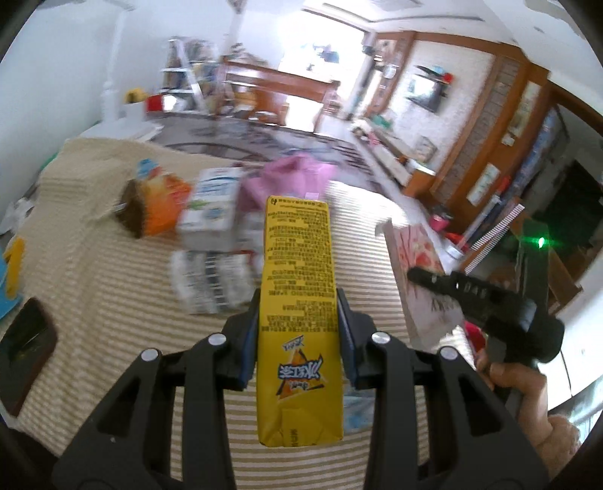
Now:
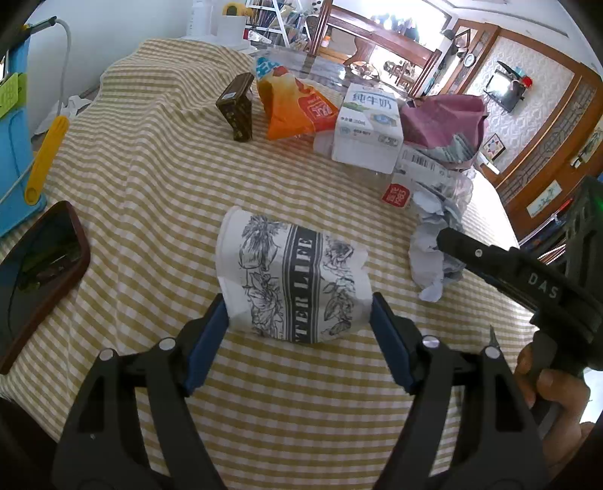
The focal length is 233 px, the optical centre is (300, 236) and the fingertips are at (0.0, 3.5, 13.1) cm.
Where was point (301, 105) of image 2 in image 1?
[170, 202]
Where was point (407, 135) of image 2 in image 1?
[253, 206]
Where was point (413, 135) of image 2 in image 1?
[257, 202]
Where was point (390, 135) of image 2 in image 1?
[216, 229]
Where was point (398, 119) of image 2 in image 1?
[232, 204]
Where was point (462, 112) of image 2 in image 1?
[288, 175]
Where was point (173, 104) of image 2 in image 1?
[88, 212]
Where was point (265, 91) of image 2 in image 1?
[146, 194]
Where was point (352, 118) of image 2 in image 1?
[188, 221]
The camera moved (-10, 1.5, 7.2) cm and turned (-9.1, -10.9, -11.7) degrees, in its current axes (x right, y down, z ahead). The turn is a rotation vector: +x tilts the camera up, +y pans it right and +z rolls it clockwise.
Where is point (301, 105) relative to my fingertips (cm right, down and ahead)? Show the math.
Match in image 1: (170, 202)
Lens distortion: too large to triangulate
Depth ≈ 20.1 cm
Right of the camera ≈ 0.1 cm
Down from the camera ≈ -12.8 cm
Offset = (right, down, depth) - fingertips = (0.1, -12.8, 20.1) - (0.0, 3.5, 13.1) = (0.1, -16.3, 7.0) cm
Between the fingers? no
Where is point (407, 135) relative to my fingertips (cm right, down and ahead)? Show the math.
Match in image 1: (253, 206)
Lens distortion: too large to triangulate
Depth ≈ 20.3 cm
Right of the camera ≈ 10.9 cm
Down from the camera ≈ -10.4 cm
Offset = (right, down, depth) - fingertips = (10.9, -10.4, 20.3) - (0.0, 3.5, 13.1) = (10.9, -13.9, 7.2) cm
Between the fingers? no
